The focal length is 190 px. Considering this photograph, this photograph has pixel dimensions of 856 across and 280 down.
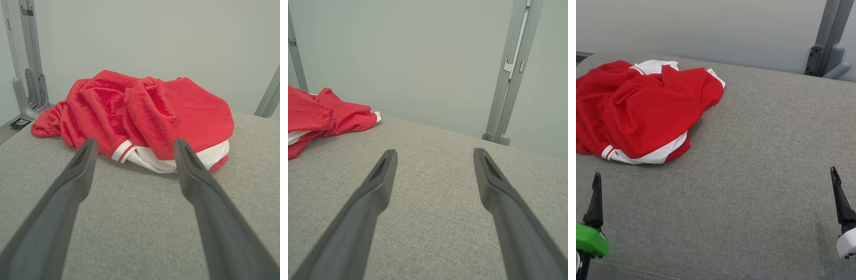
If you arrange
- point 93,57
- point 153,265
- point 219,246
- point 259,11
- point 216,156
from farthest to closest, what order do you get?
1. point 93,57
2. point 259,11
3. point 216,156
4. point 153,265
5. point 219,246

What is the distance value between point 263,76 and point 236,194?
0.639 meters

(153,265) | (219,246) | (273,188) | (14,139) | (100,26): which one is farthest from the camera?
(100,26)

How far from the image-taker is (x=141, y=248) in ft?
0.632

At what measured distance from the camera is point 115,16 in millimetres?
685

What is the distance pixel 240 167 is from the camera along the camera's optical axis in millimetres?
292

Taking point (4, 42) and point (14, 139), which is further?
point (4, 42)

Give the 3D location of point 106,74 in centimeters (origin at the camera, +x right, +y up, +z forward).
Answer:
(-6.1, 12.2, 34.4)

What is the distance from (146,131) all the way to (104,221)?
0.372 ft

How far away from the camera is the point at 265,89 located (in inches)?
28.70

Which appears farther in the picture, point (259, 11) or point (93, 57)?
point (93, 57)

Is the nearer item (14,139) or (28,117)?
(14,139)

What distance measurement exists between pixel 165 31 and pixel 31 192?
2.268ft

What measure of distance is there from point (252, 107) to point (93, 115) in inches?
28.54

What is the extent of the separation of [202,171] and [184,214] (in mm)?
161

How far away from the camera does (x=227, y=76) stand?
731 mm

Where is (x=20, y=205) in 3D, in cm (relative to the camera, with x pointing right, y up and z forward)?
(-13.4, -7.5, 20.6)

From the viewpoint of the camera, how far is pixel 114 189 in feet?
0.777

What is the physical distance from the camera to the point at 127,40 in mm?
724

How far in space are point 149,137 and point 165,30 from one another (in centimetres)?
60.3

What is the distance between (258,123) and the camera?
42.3 cm

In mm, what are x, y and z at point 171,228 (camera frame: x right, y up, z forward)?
(34, -96, 210)

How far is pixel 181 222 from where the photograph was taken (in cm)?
21.6
